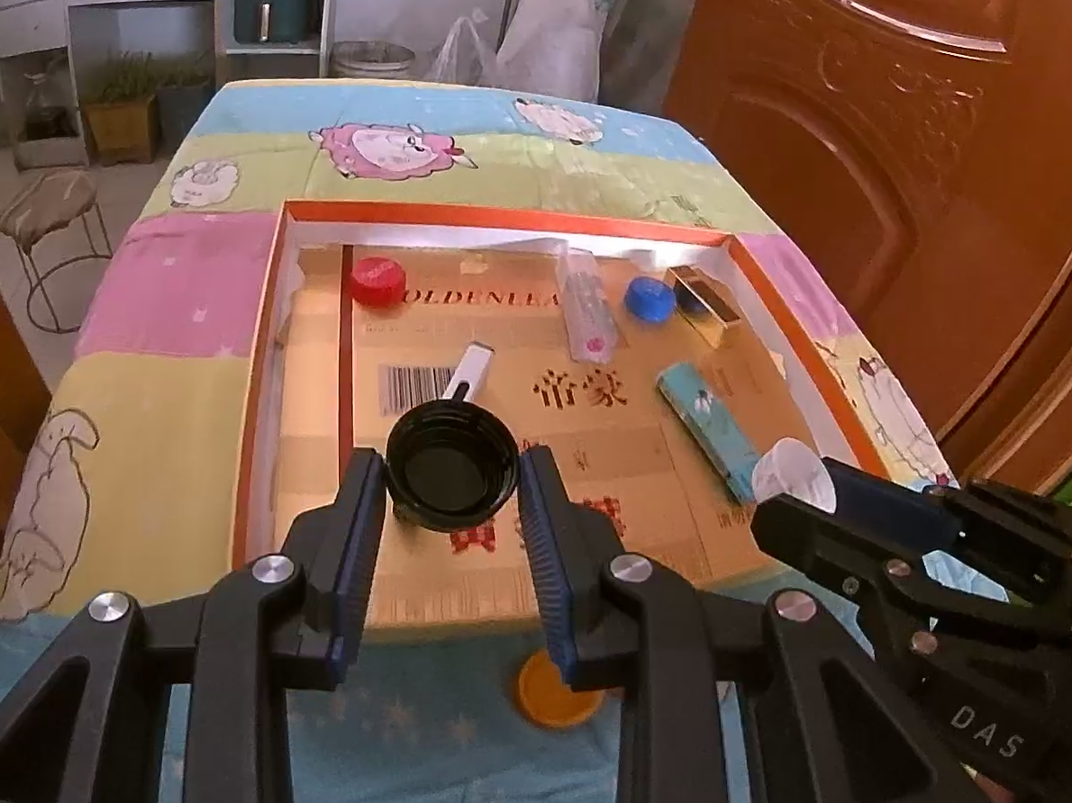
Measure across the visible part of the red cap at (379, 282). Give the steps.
True size ≈ 3.0 cm
Edges: (349, 282), (405, 282)
Apparent size = 405 − 349 = 56 px
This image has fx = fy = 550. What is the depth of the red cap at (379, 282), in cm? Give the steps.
Depth = focal length × true size ÷ apparent size = 550 × 3.0 ÷ 56 = 29.5 cm
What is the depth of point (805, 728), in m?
0.042
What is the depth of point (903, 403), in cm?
30.2
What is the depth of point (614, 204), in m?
0.419
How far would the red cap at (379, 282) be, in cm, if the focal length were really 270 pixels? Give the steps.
Depth = focal length × true size ÷ apparent size = 270 × 3.0 ÷ 56 = 14.5 cm
